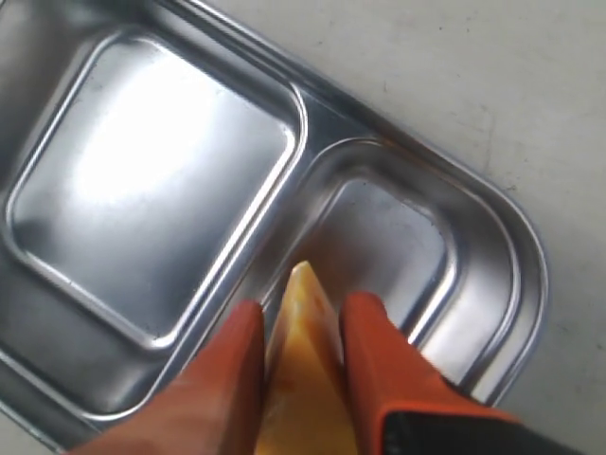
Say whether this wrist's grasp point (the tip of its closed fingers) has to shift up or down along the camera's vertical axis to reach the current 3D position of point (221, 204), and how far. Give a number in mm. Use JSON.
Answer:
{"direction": "up", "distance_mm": 35}

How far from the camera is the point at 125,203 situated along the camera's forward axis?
0.712 feet

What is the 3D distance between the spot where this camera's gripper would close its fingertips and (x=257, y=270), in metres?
0.094

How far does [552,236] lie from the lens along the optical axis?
201 mm

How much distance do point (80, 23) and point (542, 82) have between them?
20.2cm

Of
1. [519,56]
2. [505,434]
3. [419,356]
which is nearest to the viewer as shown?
[505,434]

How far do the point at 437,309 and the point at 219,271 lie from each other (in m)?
0.098

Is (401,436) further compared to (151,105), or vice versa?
(151,105)

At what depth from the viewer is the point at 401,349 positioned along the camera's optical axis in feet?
0.291

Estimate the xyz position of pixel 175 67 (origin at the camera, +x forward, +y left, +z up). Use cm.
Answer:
(21.3, 5.7, 6.3)

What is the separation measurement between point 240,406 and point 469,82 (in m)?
0.170

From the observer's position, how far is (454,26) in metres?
0.204

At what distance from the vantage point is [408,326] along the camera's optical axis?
0.205 metres

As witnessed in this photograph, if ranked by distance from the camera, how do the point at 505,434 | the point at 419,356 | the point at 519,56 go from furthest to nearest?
the point at 519,56, the point at 419,356, the point at 505,434

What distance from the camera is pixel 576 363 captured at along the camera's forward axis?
20.1cm

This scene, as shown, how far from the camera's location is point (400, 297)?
0.205 m

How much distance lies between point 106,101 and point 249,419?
0.172 metres

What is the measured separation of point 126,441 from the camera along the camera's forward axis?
0.063 m

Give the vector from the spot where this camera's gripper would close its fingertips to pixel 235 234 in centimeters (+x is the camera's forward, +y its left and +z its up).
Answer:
(9.1, 3.1, 2.1)

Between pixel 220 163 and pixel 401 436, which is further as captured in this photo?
pixel 220 163

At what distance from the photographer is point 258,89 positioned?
0.205 metres

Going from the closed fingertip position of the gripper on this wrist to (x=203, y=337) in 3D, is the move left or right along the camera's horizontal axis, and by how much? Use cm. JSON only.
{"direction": "left", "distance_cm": 4.6}

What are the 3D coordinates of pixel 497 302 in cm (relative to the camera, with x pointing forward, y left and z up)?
(20.3, -8.5, -4.1)

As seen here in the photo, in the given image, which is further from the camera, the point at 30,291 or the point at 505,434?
the point at 30,291

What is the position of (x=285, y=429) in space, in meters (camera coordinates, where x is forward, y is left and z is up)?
(0.099, 0.003, -0.047)

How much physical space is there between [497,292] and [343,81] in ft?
0.376

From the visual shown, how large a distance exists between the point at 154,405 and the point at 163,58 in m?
0.176
